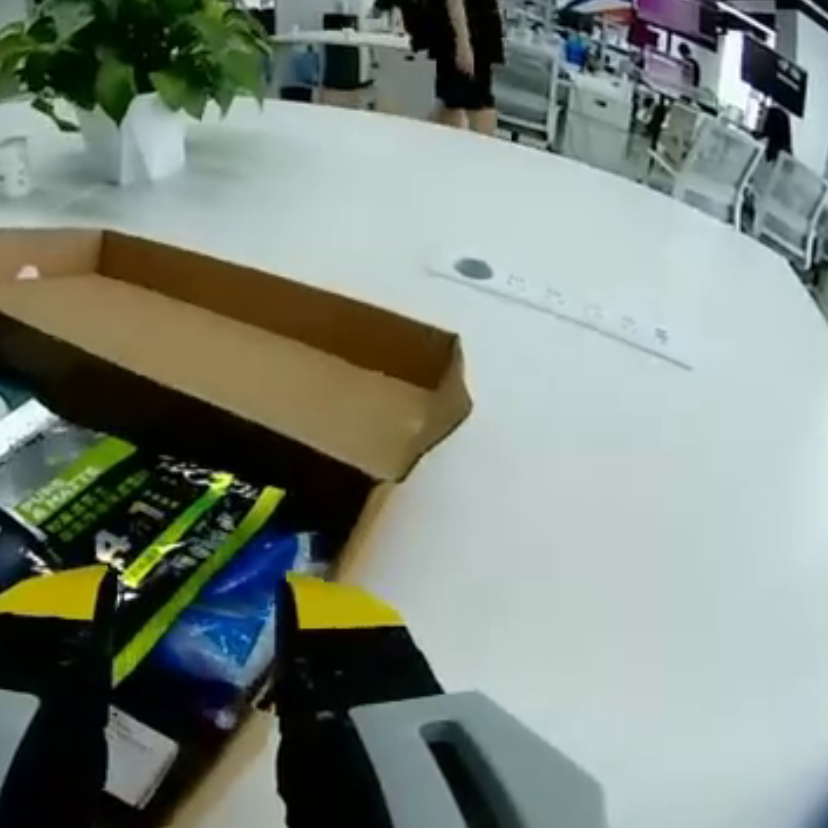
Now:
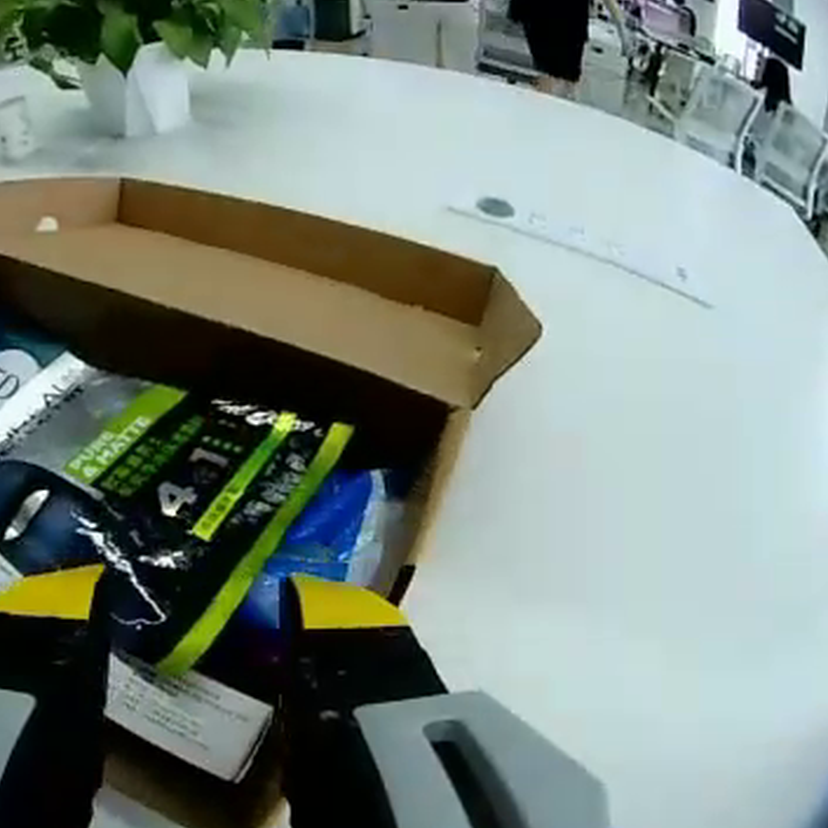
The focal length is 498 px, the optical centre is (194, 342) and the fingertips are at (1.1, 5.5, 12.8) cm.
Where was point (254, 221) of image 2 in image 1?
[227, 281]
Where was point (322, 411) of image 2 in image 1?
[258, 474]
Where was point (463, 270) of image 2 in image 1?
[424, 337]
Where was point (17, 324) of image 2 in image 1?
out of view
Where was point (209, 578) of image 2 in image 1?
[131, 621]
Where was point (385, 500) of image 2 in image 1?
[310, 562]
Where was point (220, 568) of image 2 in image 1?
[141, 614]
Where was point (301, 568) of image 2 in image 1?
[220, 619]
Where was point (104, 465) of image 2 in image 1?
[51, 509]
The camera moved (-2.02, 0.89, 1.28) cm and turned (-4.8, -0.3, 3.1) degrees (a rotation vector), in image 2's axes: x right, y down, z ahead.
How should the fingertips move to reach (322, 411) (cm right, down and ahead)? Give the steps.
In image 1: (258, 474)
Lens distortion: small
Without the rotation = (258, 474) rotated by (4.8, 0.3, -3.1) degrees = (265, 427)
Parallax in x = 265 - 322 = -57 px
Pixels from centre = 265 - 194 = 71 px
Depth = (focal length * move right - pixels from centre * move ahead) / parallax = (498 * (-2.02) - 71 * 1.28) / (-57) = (-1005.96 - 90.88) / (-57) = -1096.84 / (-57) = 19.2 cm
Right of the camera ≈ 5.1 cm
Down from the camera ≈ 2.8 cm
Offset = (right, down, depth) - fingertips = (5.1, 2.8, 19.2) - (1.1, 5.5, 12.8) = (4.0, -2.7, 6.4) cm
Between the fingers? no
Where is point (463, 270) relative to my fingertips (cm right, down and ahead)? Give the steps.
In image 1: (424, 337)
Lens distortion: too large to triangulate
Depth by eye ≈ 26.9 cm
Right of the camera ≈ 16.4 cm
Down from the camera ≈ -4.4 cm
Offset = (right, down, depth) - fingertips = (16.4, -4.4, 26.9) - (1.1, 5.5, 12.8) = (15.3, -9.9, 14.1) cm
Between the fingers? no
